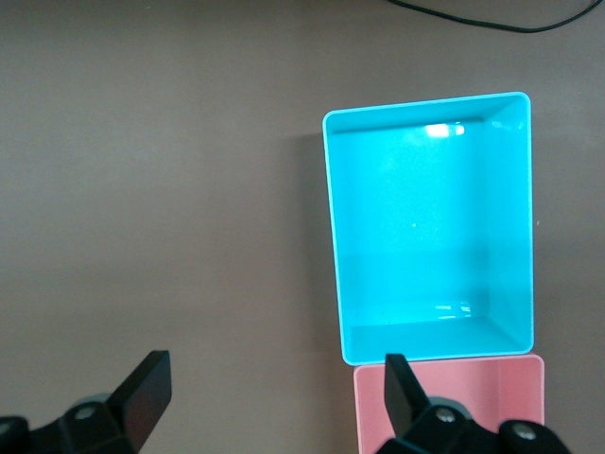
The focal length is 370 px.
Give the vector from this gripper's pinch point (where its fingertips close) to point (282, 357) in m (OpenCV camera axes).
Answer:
(-0.025, 0.144, 0.417)

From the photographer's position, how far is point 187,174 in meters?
0.552

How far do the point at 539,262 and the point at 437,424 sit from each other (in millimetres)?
544

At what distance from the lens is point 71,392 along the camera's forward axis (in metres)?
0.605

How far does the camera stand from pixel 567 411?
22.40 inches

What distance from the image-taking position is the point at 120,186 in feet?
1.835

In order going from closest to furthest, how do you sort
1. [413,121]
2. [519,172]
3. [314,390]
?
[519,172]
[413,121]
[314,390]

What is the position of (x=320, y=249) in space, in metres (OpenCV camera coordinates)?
(0.024, 0.031, 0.557)

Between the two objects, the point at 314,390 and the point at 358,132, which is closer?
the point at 358,132

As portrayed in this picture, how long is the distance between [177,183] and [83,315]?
0.268 meters

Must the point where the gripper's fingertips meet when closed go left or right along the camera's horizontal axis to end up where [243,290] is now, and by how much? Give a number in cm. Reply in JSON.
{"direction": "left", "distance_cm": 8.5}

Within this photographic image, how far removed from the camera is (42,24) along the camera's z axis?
0.535m

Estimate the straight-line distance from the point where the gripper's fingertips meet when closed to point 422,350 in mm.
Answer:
373

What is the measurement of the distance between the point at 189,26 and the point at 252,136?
0.598ft

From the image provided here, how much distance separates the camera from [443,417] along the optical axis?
10.2 centimetres

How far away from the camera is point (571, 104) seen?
1.690 ft

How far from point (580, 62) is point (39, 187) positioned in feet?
2.693

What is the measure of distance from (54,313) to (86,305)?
5.7 cm

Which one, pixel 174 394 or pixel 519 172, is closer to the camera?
pixel 519 172

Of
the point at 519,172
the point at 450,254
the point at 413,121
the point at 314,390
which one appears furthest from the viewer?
the point at 314,390

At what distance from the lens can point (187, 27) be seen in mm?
526

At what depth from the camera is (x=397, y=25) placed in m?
0.513

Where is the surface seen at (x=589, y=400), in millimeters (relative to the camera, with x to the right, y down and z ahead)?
(443, 267, 565)

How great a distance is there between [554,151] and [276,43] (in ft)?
1.414

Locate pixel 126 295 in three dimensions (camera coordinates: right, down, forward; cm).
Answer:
(-28.5, 10.7, 58.0)

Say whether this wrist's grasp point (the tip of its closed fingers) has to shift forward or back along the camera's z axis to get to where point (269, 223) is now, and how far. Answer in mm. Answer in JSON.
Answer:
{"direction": "forward", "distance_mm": 392}
